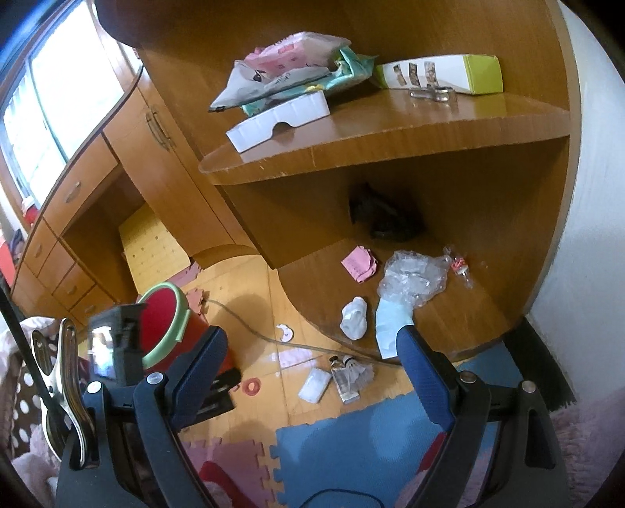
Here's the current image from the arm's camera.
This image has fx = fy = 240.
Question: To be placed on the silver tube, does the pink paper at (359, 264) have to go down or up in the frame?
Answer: down

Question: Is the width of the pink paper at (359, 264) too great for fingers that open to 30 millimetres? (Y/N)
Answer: Y.

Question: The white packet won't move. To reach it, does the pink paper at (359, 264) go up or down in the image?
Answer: down

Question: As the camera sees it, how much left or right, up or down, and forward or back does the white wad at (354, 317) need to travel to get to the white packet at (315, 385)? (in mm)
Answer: left: 66, down: 174, forward: 83

